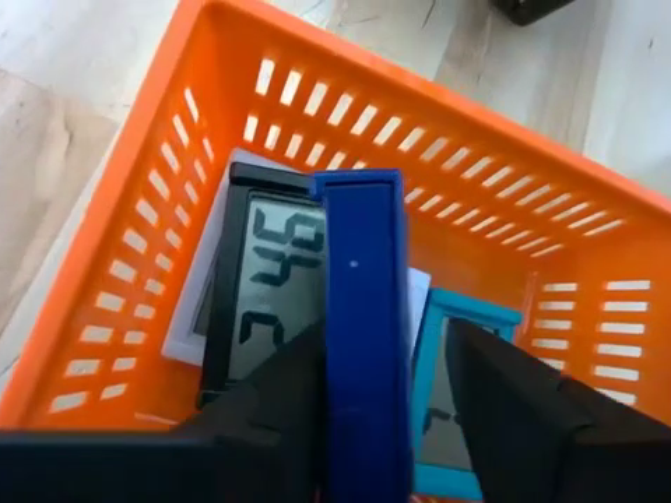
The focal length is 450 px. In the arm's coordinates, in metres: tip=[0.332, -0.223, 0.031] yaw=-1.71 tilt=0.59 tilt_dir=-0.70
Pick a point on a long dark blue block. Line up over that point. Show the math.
Long dark blue block: pixel (365, 322)
Going straight down, the gripper lands at: (343, 331)
Error right in the image ≈ -0.019 m (measured in the arm's xy plane; from this camera angle, the point appears right of the landing spot)
Error up in the image ≈ 0.003 m
Image right, in the arm's axes = (cos(yaw), sin(yaw)) = (cos(-1.71), sin(-1.71)) = (-0.139, -0.990)
Image up, in the arm's axes = (-sin(yaw), cos(yaw)) = (0.990, -0.139)
Move = error right * image right + error up * image up = -0.019 * (-0.139, -0.990) + 0.003 * (0.990, -0.139) = (0.006, 0.018) m
New position = tip + move = (0.332, -0.223) + (0.006, 0.018) = (0.338, -0.205) m
Distance to move = sqrt(0.006^2 + 0.018^2) = 0.019 m
Lined up before the move (within 0.02 m)? 0.019 < 0.02, so yes
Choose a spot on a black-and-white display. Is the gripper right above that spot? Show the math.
Black-and-white display: pixel (262, 273)
Going straight down, the gripper lands at: (343, 331)
Error right in the image ≈ -0.030 m
Error up in the image ≈ 0.015 m
Image right, in the arm's axes = (cos(yaw), sin(yaw)) = (cos(-1.71), sin(-1.71)) = (-0.139, -0.990)
Image up, in the arm's axes = (-sin(yaw), cos(yaw)) = (0.990, -0.139)
Move = error right * image right + error up * image up = -0.030 * (-0.139, -0.990) + 0.015 * (0.990, -0.139) = (0.019, 0.028) m
New position = tip + move = (0.332, -0.223) + (0.019, 0.028) = (0.351, -0.195) m
Distance to move = sqrt(0.019^2 + 0.028^2) = 0.034 m
Lined up (within 0.02 m)? 0.034 >= 0.02, so no
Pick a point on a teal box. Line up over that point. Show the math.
Teal box: pixel (428, 369)
Going straight down, the gripper lands at: (343, 331)
Error right in the image ≈ 0.020 m
Error up in the image ≈ -0.011 m
Image right, in the arm's axes = (cos(yaw), sin(yaw)) = (cos(-1.71), sin(-1.71)) = (-0.139, -0.990)
Image up, in the arm's axes = (-sin(yaw), cos(yaw)) = (0.990, -0.139)
Move = error right * image right + error up * image up = 0.020 * (-0.139, -0.990) + (-0.011) * (0.990, -0.139) = (-0.014, -0.018) m
New position = tip + move = (0.332, -0.223) + (-0.014, -0.018) = (0.318, -0.241) m
Distance to move = sqrt((-0.014)^2 + (-0.018)^2) = 0.023 m
Lined up before the move (within 0.02 m)? 0.023 >= 0.02, so no
